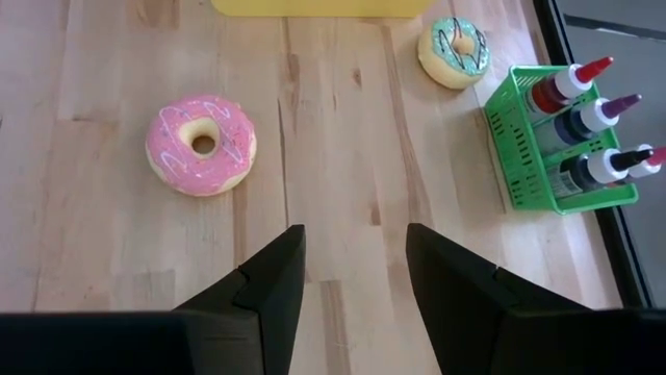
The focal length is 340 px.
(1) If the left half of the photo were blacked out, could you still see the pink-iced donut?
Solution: no
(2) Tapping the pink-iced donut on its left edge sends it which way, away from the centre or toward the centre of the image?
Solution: toward the centre
